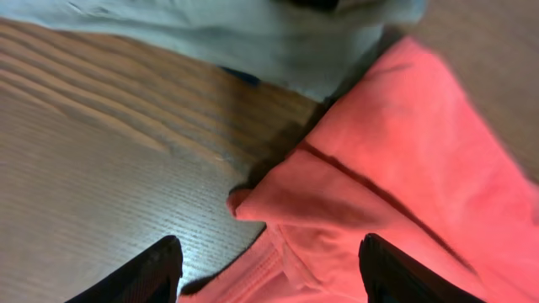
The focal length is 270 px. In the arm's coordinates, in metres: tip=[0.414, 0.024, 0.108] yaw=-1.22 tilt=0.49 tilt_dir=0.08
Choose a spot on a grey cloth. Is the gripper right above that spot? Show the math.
Grey cloth: pixel (252, 34)
Going straight down, the gripper lands at: (251, 205)
Gap right in the image ~ -0.001 m
Gap up in the image ~ 0.104 m
Image right, in the arm's axes = (cos(yaw), sin(yaw)) = (cos(-1.22), sin(-1.22)) = (0.344, -0.939)
Image up, in the arm's axes = (-sin(yaw), cos(yaw)) = (0.939, 0.344)
Move = gap right * image right + gap up * image up = -0.001 * (0.344, -0.939) + 0.104 * (0.939, 0.344) = (0.097, 0.037) m
Goal = tip + move = (0.414, 0.024) + (0.097, 0.037) = (0.511, 0.061) m
Distance to move = sqrt(0.097**2 + 0.037**2) = 0.104 m
Lined up (within 0.02 m)? 0.104 >= 0.02, so no
